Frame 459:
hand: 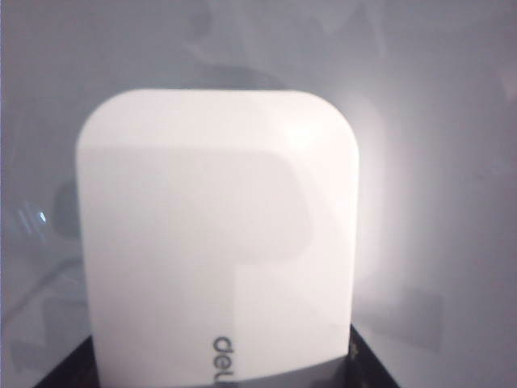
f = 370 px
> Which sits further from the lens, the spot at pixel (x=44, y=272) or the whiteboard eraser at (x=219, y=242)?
spot at pixel (x=44, y=272)
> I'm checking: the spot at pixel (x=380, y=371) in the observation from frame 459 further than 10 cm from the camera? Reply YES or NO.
NO
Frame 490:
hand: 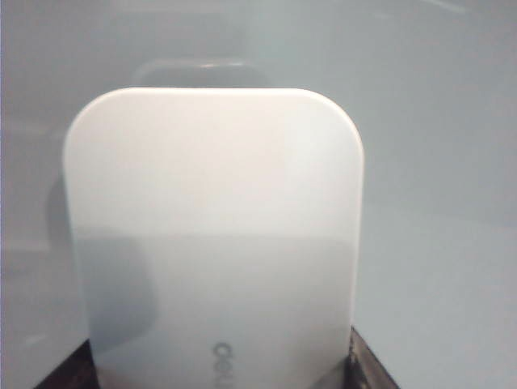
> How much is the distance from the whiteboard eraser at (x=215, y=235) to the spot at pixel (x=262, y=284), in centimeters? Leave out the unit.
1.7
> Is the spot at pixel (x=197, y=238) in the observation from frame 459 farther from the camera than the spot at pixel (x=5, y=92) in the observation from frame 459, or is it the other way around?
spot at pixel (x=5, y=92) in the observation from frame 459
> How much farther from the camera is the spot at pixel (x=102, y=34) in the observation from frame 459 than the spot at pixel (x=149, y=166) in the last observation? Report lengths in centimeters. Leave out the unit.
9.6
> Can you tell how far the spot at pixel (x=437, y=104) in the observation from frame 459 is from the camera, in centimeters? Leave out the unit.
18.7
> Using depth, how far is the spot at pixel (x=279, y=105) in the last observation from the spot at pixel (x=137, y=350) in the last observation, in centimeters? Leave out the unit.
6.7
